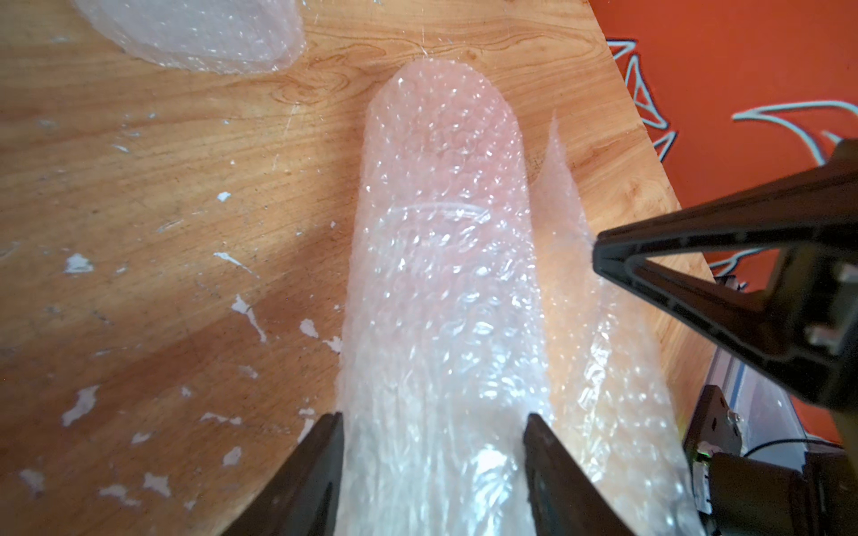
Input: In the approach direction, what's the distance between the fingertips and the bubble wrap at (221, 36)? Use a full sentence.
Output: Looking down the gripper's axis, the fingertips are behind the bubble wrap at (221, 36) by 112 mm.
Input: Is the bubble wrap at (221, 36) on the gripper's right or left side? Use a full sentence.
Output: Relative to the end effector, the bubble wrap at (221, 36) falls on the left.
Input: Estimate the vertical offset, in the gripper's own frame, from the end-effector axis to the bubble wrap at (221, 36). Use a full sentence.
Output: In the eye-in-hand camera, the up/down gap between the gripper's aim and the bubble wrap at (221, 36) is 113 mm up.
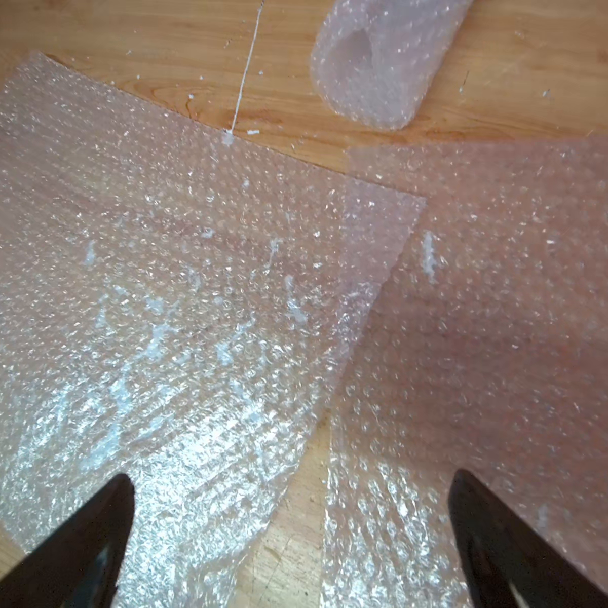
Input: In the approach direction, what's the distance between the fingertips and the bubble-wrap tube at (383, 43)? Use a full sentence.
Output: Looking down the gripper's axis, the fingertips are behind the bubble-wrap tube at (383, 43) by 172 mm.
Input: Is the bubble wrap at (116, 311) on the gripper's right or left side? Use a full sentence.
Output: Relative to the end effector, the bubble wrap at (116, 311) falls on the left.
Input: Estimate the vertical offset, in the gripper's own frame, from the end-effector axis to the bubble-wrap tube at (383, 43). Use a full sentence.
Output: In the eye-in-hand camera, the up/down gap between the gripper's aim and the bubble-wrap tube at (383, 43) is 122 mm up.
